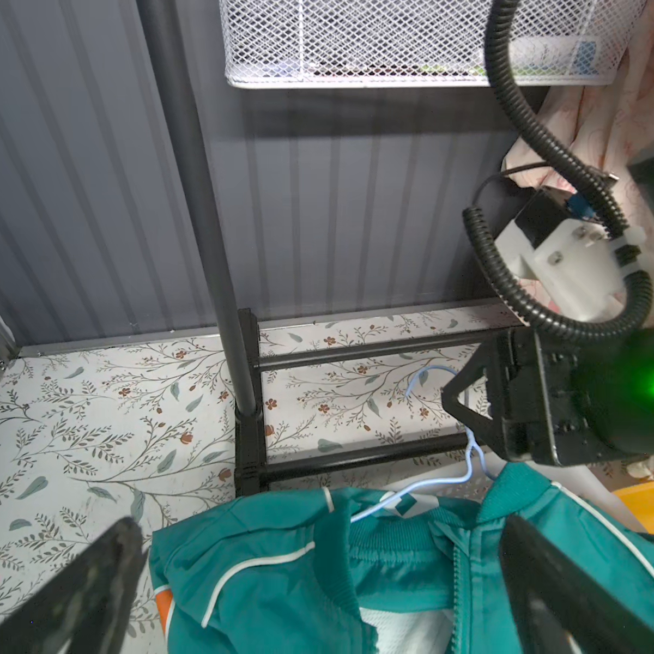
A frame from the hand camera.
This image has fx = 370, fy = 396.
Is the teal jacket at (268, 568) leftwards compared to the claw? yes
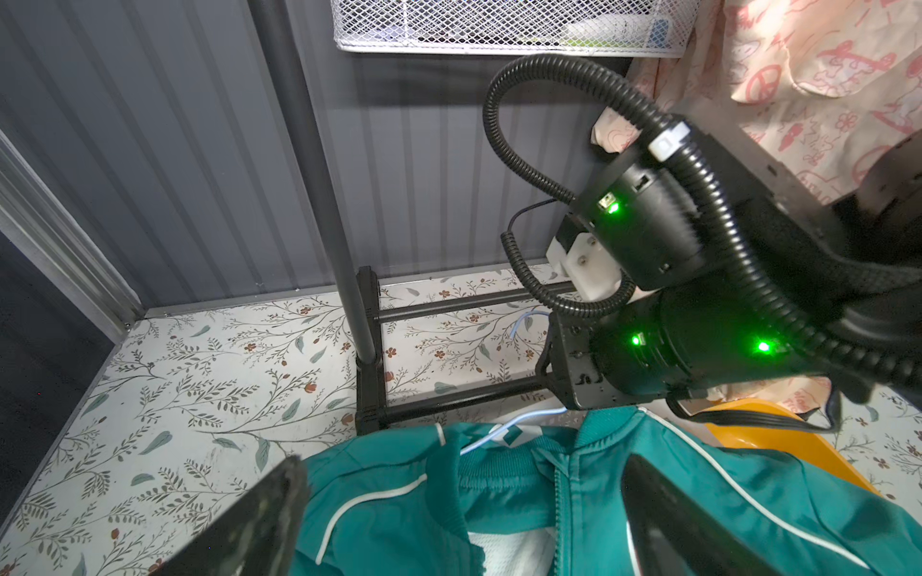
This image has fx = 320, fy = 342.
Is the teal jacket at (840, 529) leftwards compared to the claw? no
